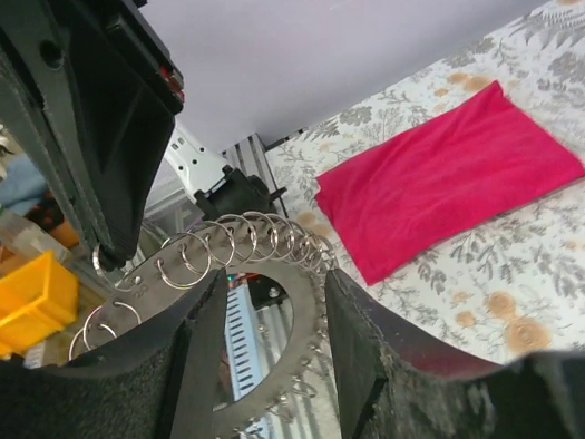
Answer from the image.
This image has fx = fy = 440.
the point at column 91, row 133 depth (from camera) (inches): 7
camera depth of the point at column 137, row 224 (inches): 7
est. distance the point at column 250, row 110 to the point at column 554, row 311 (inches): 24
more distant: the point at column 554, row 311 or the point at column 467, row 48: point at column 467, row 48
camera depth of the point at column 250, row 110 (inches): 33
